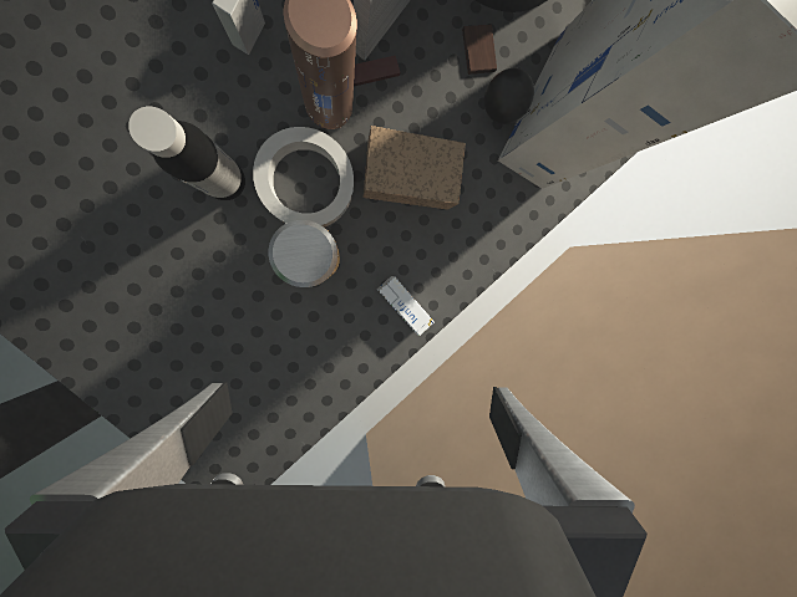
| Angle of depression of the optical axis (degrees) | 78 |
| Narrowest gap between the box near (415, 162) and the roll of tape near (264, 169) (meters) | 0.013 |
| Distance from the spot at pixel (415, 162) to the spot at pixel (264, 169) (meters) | 0.162 |
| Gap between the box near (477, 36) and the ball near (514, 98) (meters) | 0.020 |
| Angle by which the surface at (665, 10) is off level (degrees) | 90 |
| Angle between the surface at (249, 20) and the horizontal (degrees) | 90 |
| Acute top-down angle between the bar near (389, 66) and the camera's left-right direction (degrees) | 17 |
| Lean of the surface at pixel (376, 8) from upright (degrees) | 0 |
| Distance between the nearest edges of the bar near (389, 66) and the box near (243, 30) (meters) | 0.093 |
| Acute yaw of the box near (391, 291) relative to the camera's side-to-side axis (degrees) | 49 |
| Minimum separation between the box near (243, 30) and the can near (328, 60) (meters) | 0.069 |
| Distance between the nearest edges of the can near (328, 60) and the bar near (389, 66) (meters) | 0.007 |
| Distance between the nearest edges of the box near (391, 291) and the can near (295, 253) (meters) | 0.054 |
